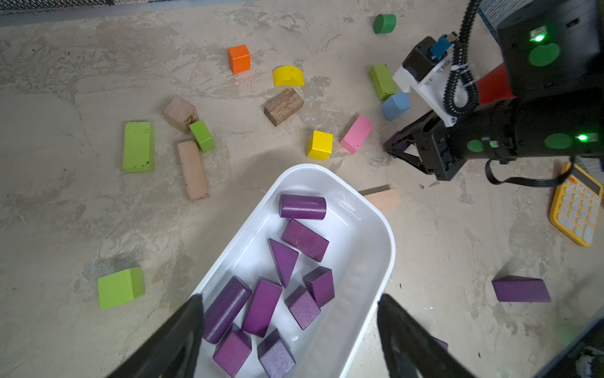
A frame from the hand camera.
Report the long bar @ (225,309)'s offset above or below the gripper's aim line in the gripper frame. Answer in a sentence.
Answer: Go 12.6cm down.
If I wanted my jaws lined up with the storage bin @ (376,229), how far would I slide sideways? Tell me briefly.
Answer: 10.5cm right to line up with the storage bin @ (376,229).
gap between jaw tips and the cylinder @ (302,205)? Tell me briefly.
Answer: 17.7cm away.
Are my finger tips less than 30cm off from the wedge @ (283,260)? (Y/N)
Answer: Y
quick check: the long bar @ (225,309) left or right of the tool tip
Answer in a sentence.
Answer: The answer is left.
